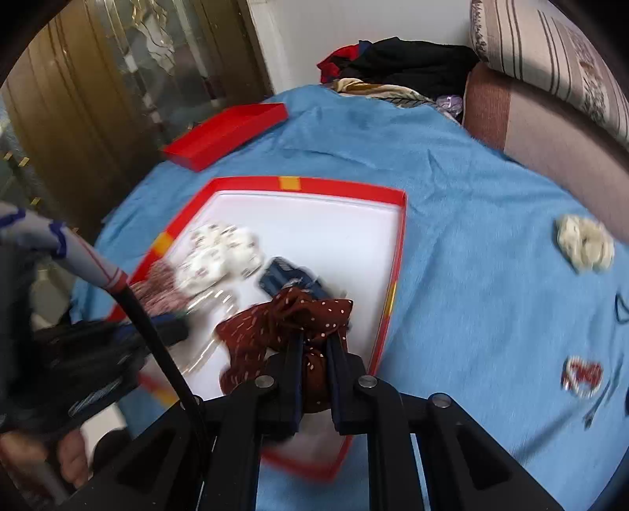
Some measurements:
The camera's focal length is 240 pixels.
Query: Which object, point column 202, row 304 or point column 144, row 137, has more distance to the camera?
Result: point column 144, row 137
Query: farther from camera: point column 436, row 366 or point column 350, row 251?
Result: point column 350, row 251
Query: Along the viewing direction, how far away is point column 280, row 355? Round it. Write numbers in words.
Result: ten centimetres
